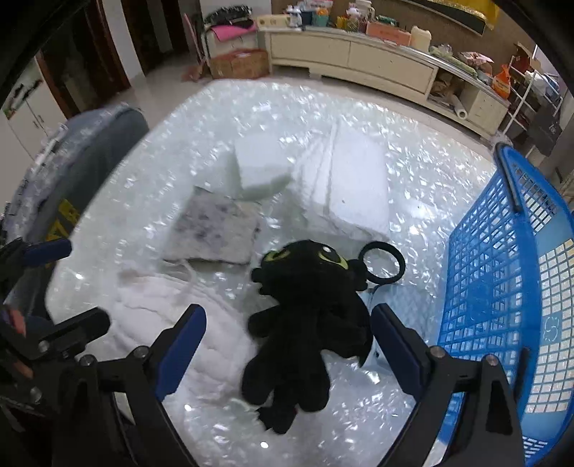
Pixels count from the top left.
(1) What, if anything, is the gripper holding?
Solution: The gripper isn't holding anything.
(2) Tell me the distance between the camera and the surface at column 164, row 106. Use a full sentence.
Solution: Along the camera's viewing axis, the surface at column 164, row 106 is 120.1 centimeters out.
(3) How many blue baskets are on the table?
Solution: Just one
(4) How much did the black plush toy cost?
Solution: Can't tell from the photo
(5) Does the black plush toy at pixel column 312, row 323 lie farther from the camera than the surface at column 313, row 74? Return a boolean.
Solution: False
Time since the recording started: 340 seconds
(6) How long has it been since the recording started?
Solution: It has been 340 seconds since the recording started.
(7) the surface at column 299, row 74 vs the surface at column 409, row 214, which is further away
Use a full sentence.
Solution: Between the surface at column 299, row 74 and the surface at column 409, row 214, the object deeper in the scene is the surface at column 299, row 74.
